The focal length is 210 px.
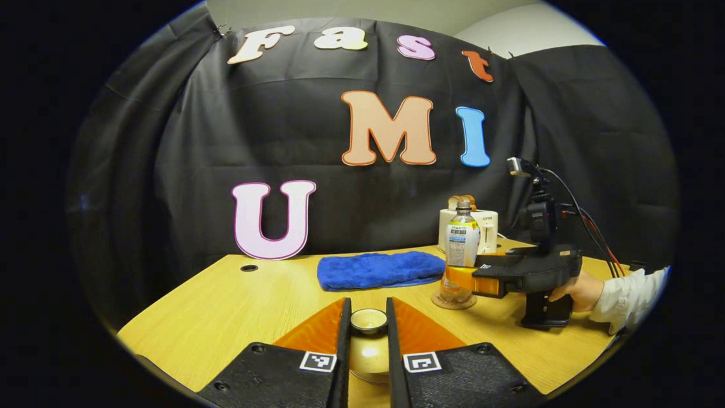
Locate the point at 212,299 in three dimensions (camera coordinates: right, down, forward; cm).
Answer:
(-29.5, 20.7, 28.4)

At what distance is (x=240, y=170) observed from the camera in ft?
2.013

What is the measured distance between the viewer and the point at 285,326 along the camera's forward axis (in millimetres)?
249

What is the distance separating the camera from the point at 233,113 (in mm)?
590

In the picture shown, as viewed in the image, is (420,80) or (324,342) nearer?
(324,342)

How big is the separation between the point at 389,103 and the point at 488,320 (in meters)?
0.810

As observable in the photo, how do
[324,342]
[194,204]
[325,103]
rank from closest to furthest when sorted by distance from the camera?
[324,342] → [194,204] → [325,103]

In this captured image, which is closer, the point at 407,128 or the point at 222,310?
the point at 222,310

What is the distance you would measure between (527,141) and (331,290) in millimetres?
962

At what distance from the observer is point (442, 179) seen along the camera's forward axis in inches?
29.30

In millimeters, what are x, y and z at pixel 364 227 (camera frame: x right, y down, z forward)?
(5, 93, 714)

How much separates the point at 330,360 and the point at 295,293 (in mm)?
362

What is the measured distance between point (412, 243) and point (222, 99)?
38.44 inches

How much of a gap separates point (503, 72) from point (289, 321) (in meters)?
1.367

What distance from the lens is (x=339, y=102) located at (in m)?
0.676

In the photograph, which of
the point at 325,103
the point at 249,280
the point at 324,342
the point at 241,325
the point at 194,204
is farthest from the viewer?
the point at 325,103

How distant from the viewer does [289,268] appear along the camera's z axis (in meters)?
0.525

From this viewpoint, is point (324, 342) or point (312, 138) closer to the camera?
point (324, 342)

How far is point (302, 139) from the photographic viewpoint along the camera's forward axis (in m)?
0.658

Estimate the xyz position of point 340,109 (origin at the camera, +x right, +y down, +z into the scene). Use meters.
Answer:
(-0.083, -0.388, 0.678)

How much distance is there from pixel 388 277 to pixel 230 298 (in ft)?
1.094

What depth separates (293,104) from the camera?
25.29 inches

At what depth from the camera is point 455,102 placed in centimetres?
74.8
